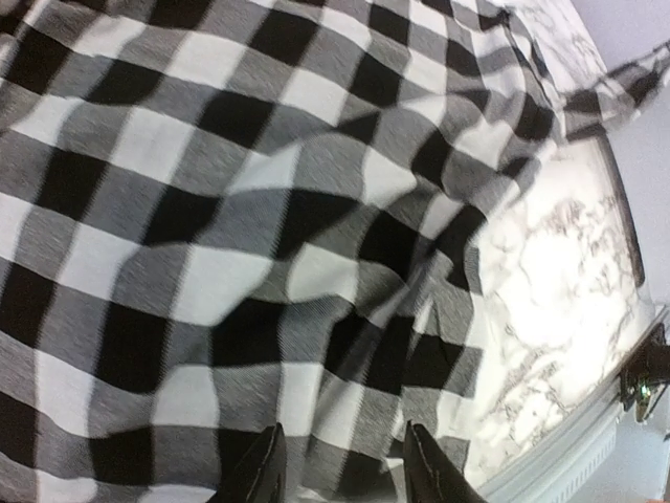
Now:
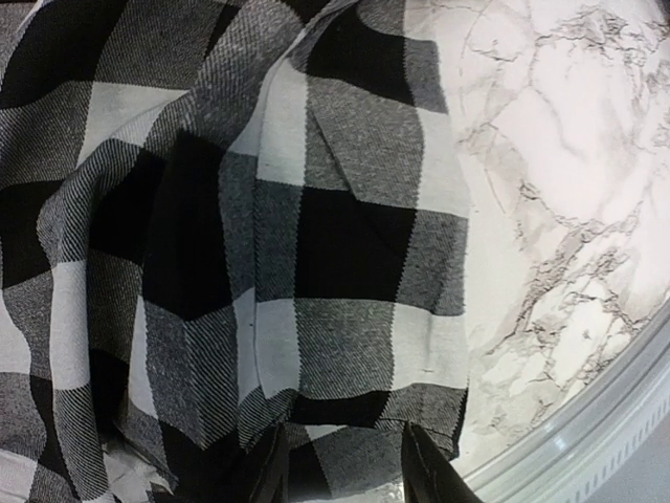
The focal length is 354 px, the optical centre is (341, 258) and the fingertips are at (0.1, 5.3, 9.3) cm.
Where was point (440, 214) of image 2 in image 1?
[474, 348]
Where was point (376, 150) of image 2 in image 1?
[455, 317]
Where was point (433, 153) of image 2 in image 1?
[476, 318]
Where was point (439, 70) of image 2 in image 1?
[479, 266]
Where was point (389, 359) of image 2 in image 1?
[435, 421]
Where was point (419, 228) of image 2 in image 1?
[464, 354]
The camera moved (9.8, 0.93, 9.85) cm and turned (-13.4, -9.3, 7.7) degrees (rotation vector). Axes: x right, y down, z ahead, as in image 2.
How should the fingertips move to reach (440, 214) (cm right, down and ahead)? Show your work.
Same point in image 1: (474, 348)
Lens distortion: too large to triangulate
Depth: about 11.5 cm
Right of the camera = (x - centre x) * depth / focal length = (440 - 341) * 11.5 / 354 = 3.2 cm
Down from the camera = (y - centre y) * depth / focal length = (214 - 258) * 11.5 / 354 = -1.4 cm
Offset = (right, down, depth) - fingertips = (3.2, -1.4, 11.5) - (0.1, 5.3, 9.3) = (3.1, -6.7, 2.2) cm
Is that point where the fingertips would close? no
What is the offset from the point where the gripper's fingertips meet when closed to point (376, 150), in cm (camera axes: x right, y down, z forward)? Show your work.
Same point in image 1: (455, 317)
Lens distortion: small
Without the rotation = (455, 317) rotated by (13.4, 9.3, -7.7) degrees = (523, 214)
Disparity in x = 523 - 376 = 147 px
Pixels from centre = 523 - 341 = 182 px
Depth = (focal length * move right - pixels from centre * move ahead) / disparity = (354 * 9.8 - 182 * 9.85) / 147 = (3469.2 - 1792.7) / 147 = 1676.5 / 147 = 11.4 cm
Right of the camera = (x - centre x) * depth / focal length = (376 - 341) * 11.4 / 354 = 1.1 cm
Down from the camera = (y - centre y) * depth / focal length = (150 - 258) * 11.4 / 354 = -3.5 cm
Offset = (right, down, depth) - fingertips = (1.1, -3.5, 11.4) - (0.1, 5.3, 9.3) = (1.0, -8.8, 2.1) cm
Is that point where the fingertips would close? no
